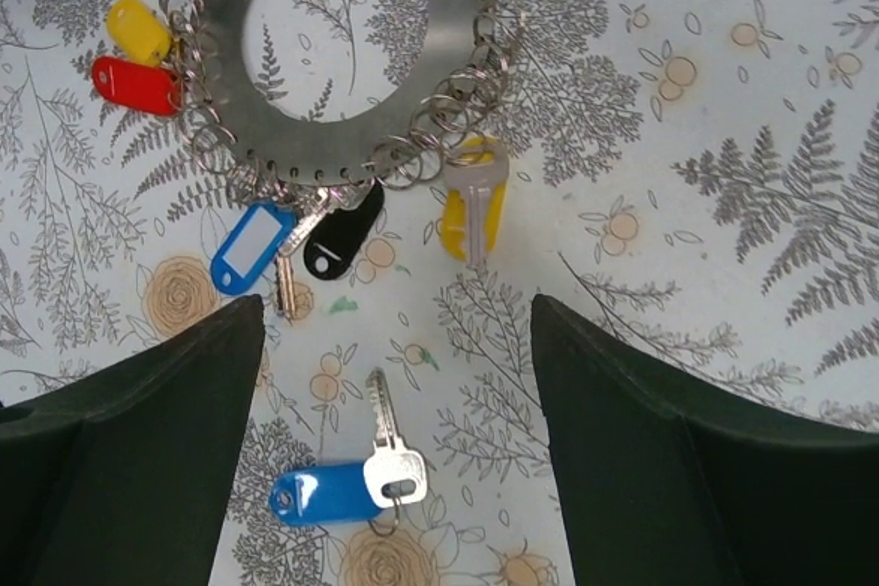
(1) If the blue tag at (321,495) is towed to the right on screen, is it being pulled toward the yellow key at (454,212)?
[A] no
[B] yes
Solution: B
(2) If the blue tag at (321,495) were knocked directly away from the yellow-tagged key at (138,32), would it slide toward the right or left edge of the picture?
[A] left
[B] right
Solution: B
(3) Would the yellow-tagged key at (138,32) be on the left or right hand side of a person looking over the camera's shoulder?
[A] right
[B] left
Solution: B
